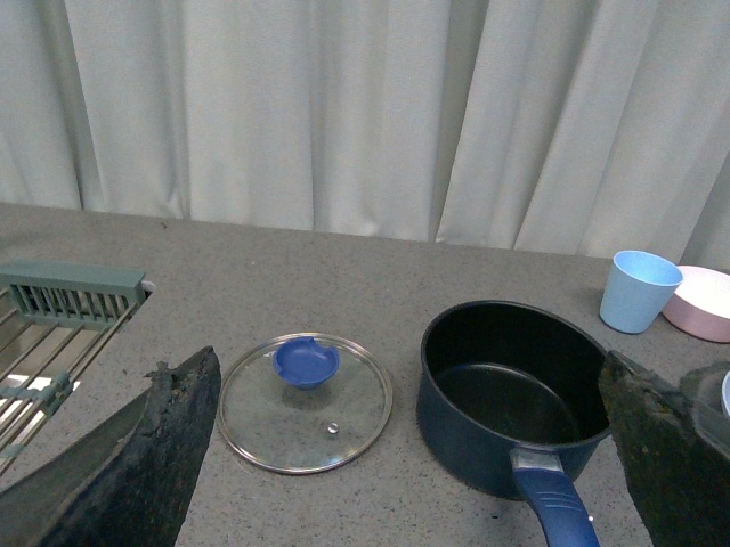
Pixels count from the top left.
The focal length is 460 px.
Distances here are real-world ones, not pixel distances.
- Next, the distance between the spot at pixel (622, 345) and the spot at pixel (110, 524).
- Approximately 0.600 metres.
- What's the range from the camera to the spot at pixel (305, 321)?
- Approximately 0.546 metres.
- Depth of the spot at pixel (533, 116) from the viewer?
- Approximately 0.624 metres.
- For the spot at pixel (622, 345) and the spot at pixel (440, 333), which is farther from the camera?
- The spot at pixel (622, 345).
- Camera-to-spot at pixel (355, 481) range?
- Approximately 0.374 metres.
